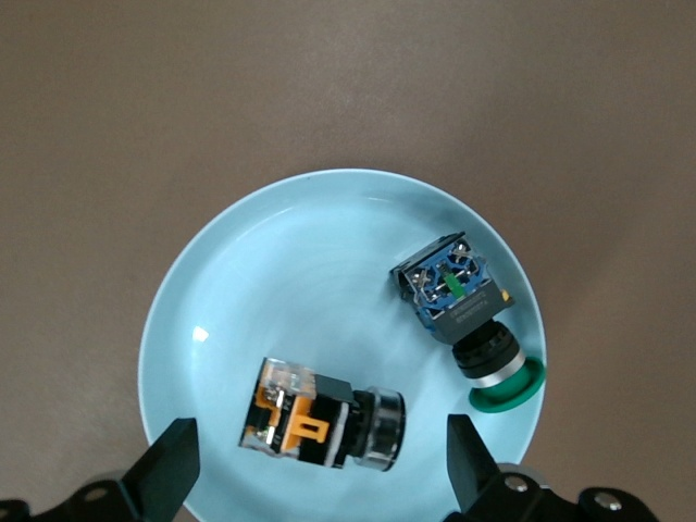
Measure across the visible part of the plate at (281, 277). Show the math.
Actual span ≈ 18.1 cm
Edges: (141, 345), (544, 345)
Apparent span = 544 − 141 = 403 px
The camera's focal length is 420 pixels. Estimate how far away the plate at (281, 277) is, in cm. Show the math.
Distance from the camera = focal length × actual span / apparent span = 420 × 18.1 / 403 = 18.9 cm
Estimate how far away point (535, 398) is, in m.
0.199
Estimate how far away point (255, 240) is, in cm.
19.7
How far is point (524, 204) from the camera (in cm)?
21.7
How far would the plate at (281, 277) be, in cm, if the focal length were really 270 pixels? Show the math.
Distance from the camera = focal length × actual span / apparent span = 270 × 18.1 / 403 = 12.1 cm
